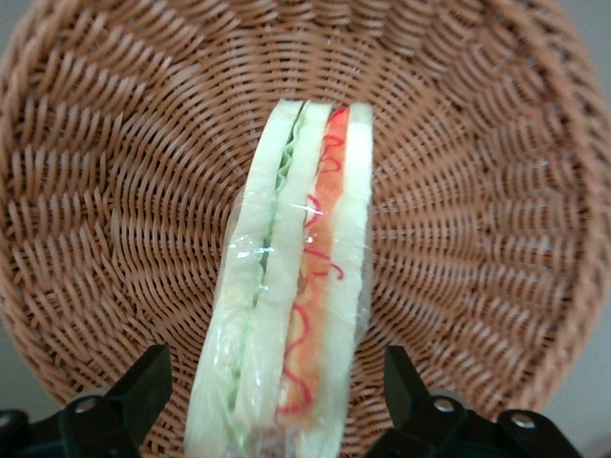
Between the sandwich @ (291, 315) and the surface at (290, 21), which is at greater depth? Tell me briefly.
It's the surface at (290, 21).
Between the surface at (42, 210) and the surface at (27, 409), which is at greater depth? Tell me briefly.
It's the surface at (27, 409).
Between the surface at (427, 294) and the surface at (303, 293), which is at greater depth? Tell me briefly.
It's the surface at (427, 294).
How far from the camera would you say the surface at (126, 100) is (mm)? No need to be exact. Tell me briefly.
Roughly 192 millimetres.
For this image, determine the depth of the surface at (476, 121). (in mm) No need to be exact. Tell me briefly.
Roughly 189 millimetres from the viewpoint.
